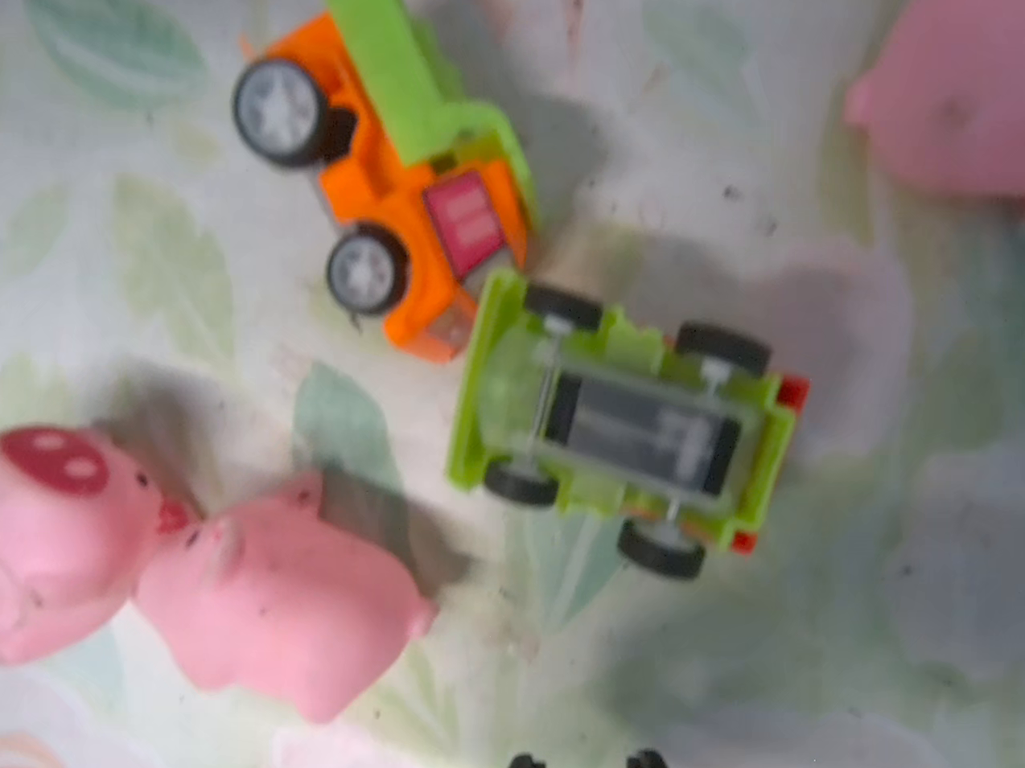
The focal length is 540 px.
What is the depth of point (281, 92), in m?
0.075
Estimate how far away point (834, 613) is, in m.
0.110
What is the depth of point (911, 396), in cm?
10.2
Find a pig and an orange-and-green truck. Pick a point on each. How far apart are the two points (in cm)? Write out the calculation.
Pig: at (288, 611), depth ≈ 9.1 cm
Orange-and-green truck: at (352, 104), depth ≈ 7.8 cm
Offset in the image plane ≈ 7.3 cm
Depth offset = 9.1 - 7.8 = 1.3 cm
Total distance = √(offset in the image plane² + depth offset²) = √(7.3² + 1.3²) = 7.4 cm
